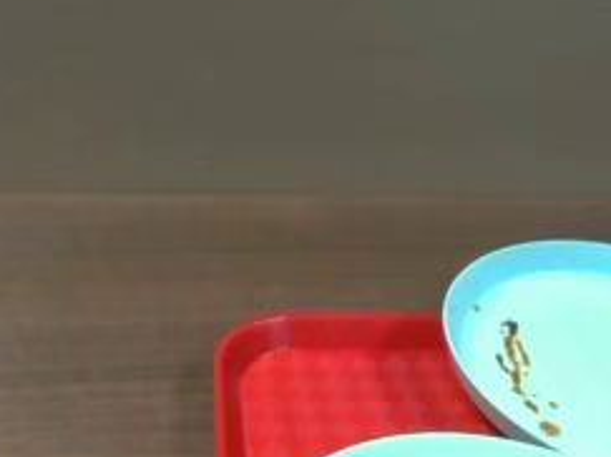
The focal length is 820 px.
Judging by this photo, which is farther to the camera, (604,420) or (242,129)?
(242,129)

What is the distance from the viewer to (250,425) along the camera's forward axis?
1.225ft

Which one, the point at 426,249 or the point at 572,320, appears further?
the point at 426,249

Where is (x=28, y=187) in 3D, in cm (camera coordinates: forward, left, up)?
(59.8, 20.8, 3.1)

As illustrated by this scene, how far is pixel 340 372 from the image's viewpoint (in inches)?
16.47

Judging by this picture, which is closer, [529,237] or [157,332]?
[157,332]

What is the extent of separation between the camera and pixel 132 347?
426mm

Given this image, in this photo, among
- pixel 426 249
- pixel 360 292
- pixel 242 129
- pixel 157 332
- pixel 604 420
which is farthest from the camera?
pixel 242 129

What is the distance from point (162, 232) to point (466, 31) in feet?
0.833

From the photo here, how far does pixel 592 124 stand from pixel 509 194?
0.254ft

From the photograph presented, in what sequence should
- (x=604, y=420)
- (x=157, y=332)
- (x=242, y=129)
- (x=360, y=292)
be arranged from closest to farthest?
1. (x=604, y=420)
2. (x=157, y=332)
3. (x=360, y=292)
4. (x=242, y=129)

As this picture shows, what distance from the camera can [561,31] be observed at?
0.606 m

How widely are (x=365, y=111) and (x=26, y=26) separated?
9.68 inches

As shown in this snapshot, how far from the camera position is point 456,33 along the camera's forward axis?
23.44 inches

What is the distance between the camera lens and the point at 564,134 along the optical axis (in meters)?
0.643

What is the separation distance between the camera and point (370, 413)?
392 mm

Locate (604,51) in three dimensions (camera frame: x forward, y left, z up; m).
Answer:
(0.618, -0.210, 0.125)

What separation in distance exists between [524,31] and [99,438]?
0.415 meters

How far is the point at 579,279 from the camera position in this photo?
47.6 cm

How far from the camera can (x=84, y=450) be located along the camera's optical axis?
351mm

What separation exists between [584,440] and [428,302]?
14.0 cm

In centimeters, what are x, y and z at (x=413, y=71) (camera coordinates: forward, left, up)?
(60.3, -7.4, 11.0)

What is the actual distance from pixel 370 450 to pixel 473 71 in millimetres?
354
